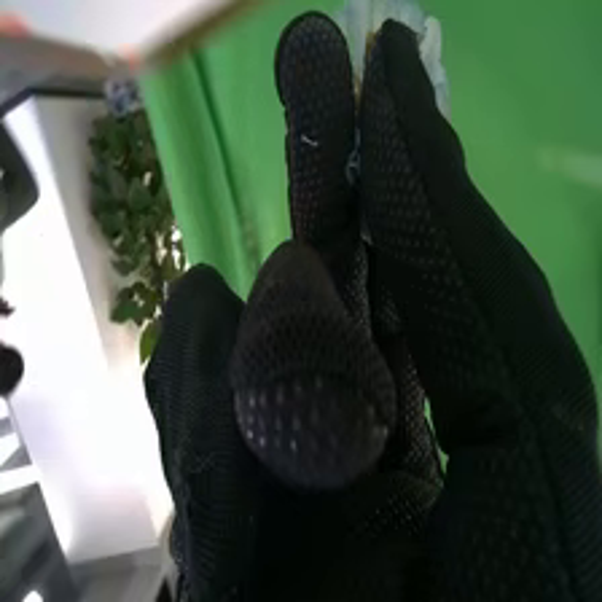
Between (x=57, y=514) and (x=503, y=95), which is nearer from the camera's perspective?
(x=503, y=95)

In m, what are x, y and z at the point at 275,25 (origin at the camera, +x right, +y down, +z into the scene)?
(-0.103, -0.556, 1.093)

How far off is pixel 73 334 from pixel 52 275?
29.4 centimetres

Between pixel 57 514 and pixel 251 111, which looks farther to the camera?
pixel 57 514

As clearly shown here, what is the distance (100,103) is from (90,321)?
101.1 centimetres

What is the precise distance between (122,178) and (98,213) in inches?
10.00

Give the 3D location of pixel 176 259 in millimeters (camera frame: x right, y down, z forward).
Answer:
(-1127, -196, 2667)

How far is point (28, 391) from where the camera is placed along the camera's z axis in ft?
8.29

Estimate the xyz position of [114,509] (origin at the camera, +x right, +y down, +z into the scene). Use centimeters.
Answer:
(-168.3, 105.1, 266.9)

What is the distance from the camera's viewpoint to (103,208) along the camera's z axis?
240.2cm

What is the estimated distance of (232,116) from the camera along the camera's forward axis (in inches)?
45.78

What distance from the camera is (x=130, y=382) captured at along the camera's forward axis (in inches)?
102.25

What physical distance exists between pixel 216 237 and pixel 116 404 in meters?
1.82

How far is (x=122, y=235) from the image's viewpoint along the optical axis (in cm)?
247.0

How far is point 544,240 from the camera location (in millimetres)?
1027

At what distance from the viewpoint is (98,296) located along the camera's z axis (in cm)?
239.9

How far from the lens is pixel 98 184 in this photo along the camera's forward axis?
2.40 m

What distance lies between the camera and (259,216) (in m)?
1.22

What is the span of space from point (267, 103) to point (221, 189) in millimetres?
264

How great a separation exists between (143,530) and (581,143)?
3.23 metres

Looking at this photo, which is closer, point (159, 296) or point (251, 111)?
point (251, 111)
